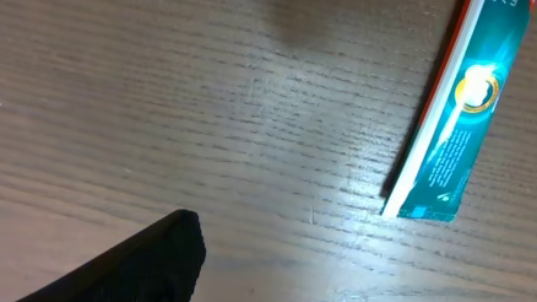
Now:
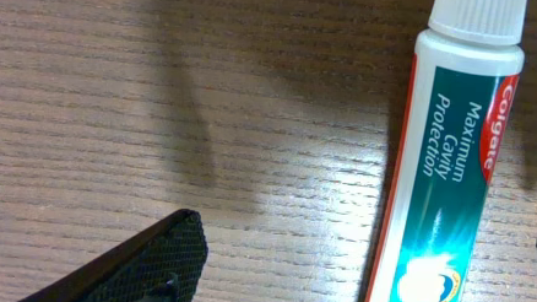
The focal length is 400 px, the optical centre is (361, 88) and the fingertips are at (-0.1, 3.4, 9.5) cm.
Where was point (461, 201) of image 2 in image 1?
[511, 24]
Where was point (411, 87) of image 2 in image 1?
out of view
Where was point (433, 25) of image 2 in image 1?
out of view
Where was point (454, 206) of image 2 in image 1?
[505, 27]
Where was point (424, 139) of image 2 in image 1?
out of view
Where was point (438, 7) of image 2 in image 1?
out of view
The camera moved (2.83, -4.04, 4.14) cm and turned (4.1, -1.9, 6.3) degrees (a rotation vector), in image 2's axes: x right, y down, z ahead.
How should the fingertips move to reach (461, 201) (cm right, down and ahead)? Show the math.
Same point in image 1: (511, 24)
Lens distortion: small
With the camera's turn undone = (511, 24) rotated by (-4.1, 1.9, -6.3) degrees = (518, 36)
Shift in y = 36 - 201 = -165 px
Pixels from centre = 36 - 88 = -52 px
Depth = (focal length * move down - pixels from centre * move ahead) / shift = (400 * (-4.04) - (-52) * 4.14) / (-165) = (-1616 - (-215.28)) / (-165) = -1400.72 / (-165) = 8.5 cm
Right of the camera = (x - centre x) * depth / focal length = (461 - 361) * 8.5 / 400 = 2.1 cm
Down from the camera = (y - centre y) * depth / focal length = (201 - 88) * 8.5 / 400 = 2.4 cm
From the fingertips = (right, down, depth) - fingertips = (2.1, 2.4, 8.5) - (-0.1, 3.4, 9.5) = (2.2, -1.0, -1.0) cm
Between the fingers? maybe
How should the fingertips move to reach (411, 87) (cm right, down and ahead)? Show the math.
Same point in image 1: out of view, so can't triangulate
Depth ≈ 8.2 cm
Right of the camera = (x - centre x) * depth / focal length = (411 - 361) * 8.2 / 400 = 1.0 cm
Down from the camera = (y - centre y) * depth / focal length = (87 - 88) * 8.2 / 400 = 0.0 cm
From the fingertips = (right, down, depth) - fingertips = (1.0, 0.0, 8.2) - (-0.1, 3.4, 9.5) = (1.1, -3.4, -1.3) cm
Between the fingers? no
